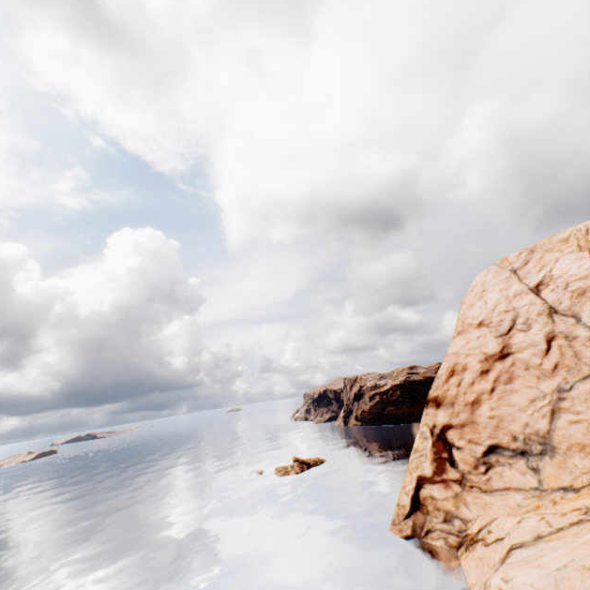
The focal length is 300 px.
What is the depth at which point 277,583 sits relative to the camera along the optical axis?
24.2 metres

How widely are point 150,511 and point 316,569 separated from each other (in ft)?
109

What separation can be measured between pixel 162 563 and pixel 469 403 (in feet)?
122

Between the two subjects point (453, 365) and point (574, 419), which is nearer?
point (574, 419)

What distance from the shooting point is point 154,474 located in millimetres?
71688

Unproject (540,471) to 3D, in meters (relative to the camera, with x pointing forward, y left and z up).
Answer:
(27.38, -22.54, -16.20)

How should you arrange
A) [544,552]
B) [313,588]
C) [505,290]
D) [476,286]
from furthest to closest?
1. [476,286]
2. [505,290]
3. [313,588]
4. [544,552]

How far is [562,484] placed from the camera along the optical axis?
993 inches

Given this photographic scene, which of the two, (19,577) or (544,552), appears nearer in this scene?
(544,552)

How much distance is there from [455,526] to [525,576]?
1560cm

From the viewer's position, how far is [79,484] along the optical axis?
73.0 m

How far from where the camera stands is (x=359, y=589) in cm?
2212

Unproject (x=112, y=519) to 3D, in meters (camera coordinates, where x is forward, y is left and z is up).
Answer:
(45.26, 27.66, -33.96)

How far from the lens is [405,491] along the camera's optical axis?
31.0 m

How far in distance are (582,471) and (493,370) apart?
1206 centimetres

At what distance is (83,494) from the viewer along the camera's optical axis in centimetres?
6253

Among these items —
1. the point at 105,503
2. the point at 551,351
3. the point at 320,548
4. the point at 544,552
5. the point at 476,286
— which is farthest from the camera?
the point at 105,503

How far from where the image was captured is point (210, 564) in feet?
94.1

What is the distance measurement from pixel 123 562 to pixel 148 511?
15.9 meters

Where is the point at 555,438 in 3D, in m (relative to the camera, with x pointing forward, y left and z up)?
(26.93, -23.50, -12.96)

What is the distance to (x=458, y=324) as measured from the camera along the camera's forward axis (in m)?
42.6

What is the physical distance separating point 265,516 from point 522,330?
125ft
